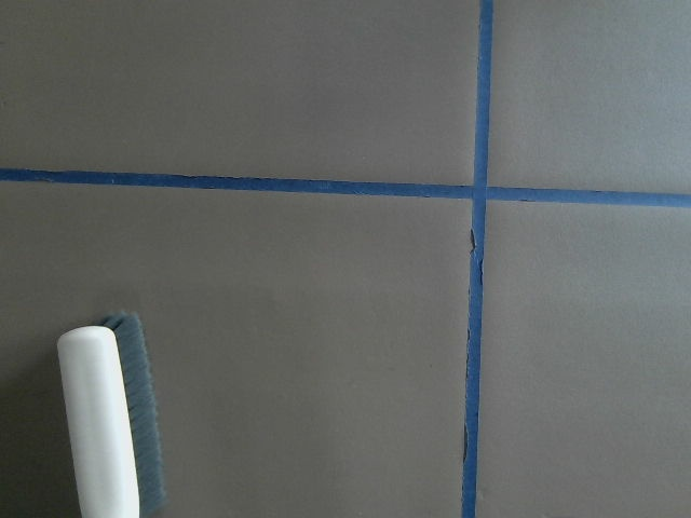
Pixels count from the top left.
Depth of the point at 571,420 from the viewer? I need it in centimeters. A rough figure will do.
37 centimeters from the camera.
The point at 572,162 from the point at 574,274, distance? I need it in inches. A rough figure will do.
3 inches or so.
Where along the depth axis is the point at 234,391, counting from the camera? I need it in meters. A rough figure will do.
0.38 meters from the camera.
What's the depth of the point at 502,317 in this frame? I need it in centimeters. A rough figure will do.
Somewhere near 38 centimeters.
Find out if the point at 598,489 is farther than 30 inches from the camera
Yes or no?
No.
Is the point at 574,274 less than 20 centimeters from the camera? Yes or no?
No.
